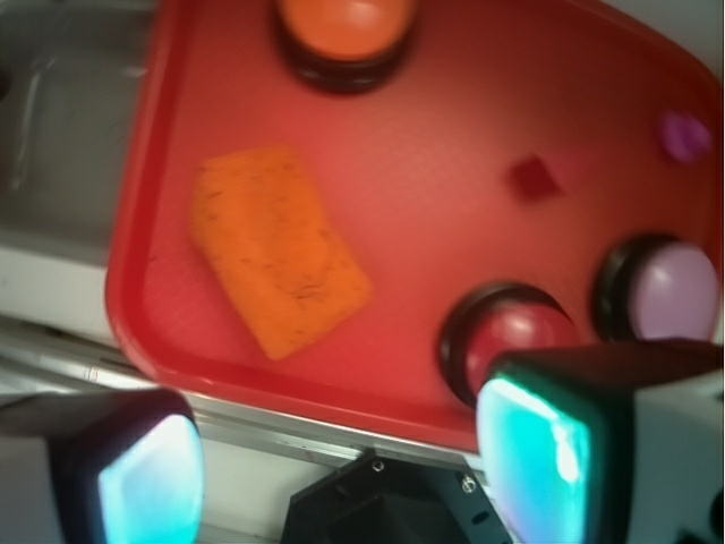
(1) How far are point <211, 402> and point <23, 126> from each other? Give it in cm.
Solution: roughly 21.6 centimeters
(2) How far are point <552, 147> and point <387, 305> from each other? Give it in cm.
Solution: roughly 14.3 centimeters
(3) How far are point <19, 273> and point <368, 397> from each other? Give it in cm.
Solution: roughly 23.9 centimeters
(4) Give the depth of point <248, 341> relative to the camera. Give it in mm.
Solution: The camera is 229 millimeters from point <248, 341>.
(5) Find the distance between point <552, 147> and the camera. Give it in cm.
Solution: Point <552, 147> sits about 22.8 centimeters away.
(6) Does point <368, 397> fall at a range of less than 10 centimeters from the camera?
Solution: No
